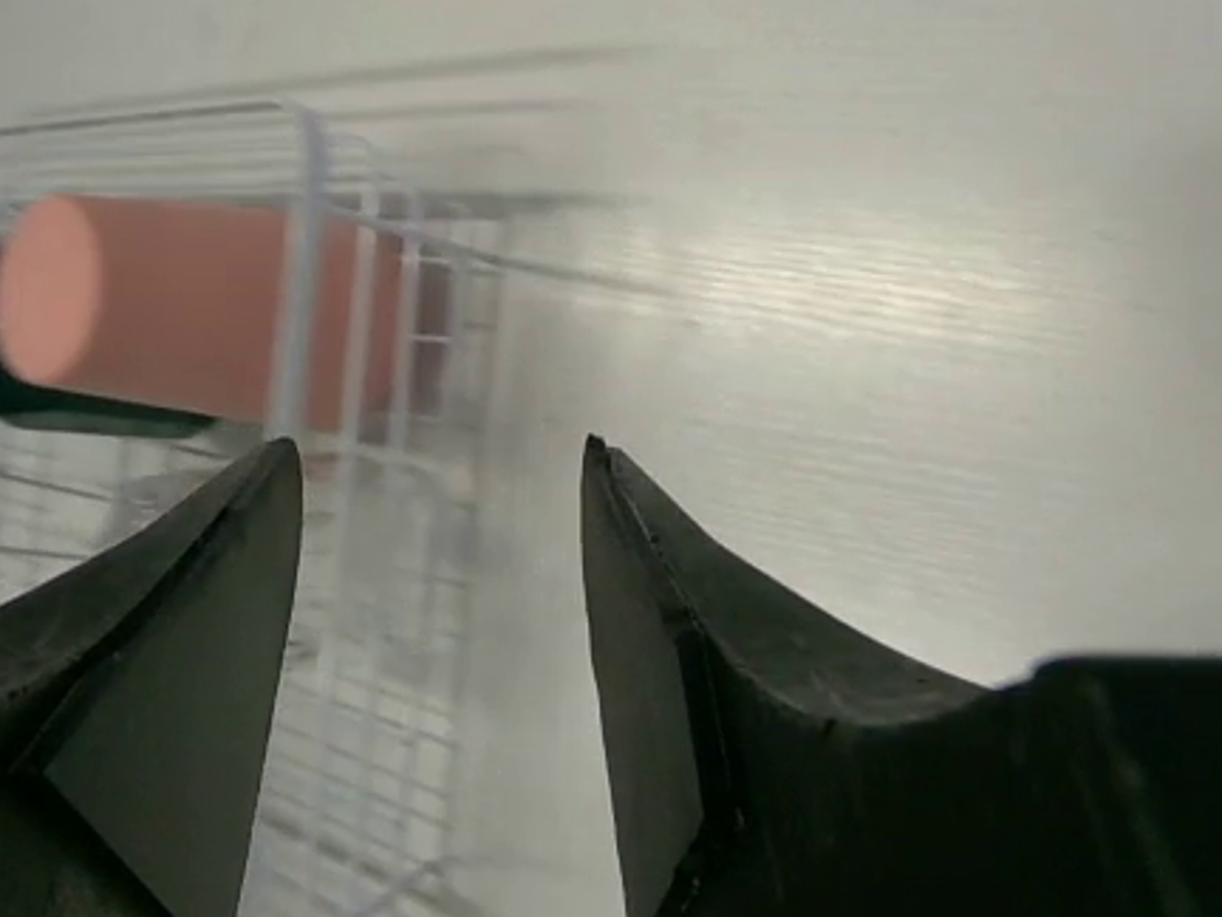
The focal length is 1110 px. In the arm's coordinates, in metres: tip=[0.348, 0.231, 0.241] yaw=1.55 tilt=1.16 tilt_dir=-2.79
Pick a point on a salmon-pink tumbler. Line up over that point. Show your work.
Salmon-pink tumbler: at (128, 298)
Going straight down, the gripper lands at: (955, 486)
Gap right in the image ≈ -0.193 m
Gap up in the image ≈ 0.056 m
Image right, in the arm's axes = (cos(yaw), sin(yaw)) = (cos(1.55), sin(1.55)) = (0.021, 1.000)
Image up, in the arm's axes = (-sin(yaw), cos(yaw)) = (-1.000, 0.021)
Move = gap right × image right + gap up × image up = -0.193 × (0.021, 1.000) + 0.056 × (-1.000, 0.021) = (-0.060, -0.192) m
Target = tip + move = (0.348, 0.231) + (-0.060, -0.192) = (0.288, 0.039) m
Length of the move = √((-0.060)² + (-0.192)²) = 0.201 m
Lined up to begin with (within 0.02 m)? 0.201 ≥ 0.02, so no
